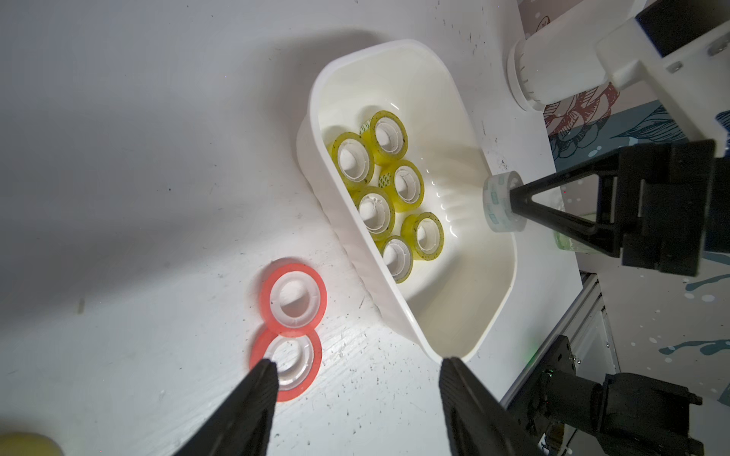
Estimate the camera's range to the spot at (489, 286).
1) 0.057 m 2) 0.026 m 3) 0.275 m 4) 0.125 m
3
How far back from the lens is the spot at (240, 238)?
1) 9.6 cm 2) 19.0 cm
2
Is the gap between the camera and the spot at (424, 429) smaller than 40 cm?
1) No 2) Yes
2
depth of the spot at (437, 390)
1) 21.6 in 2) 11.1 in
2
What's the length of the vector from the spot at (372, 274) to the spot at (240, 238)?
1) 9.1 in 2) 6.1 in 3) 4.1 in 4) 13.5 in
3
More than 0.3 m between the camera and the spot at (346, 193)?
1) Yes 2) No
2
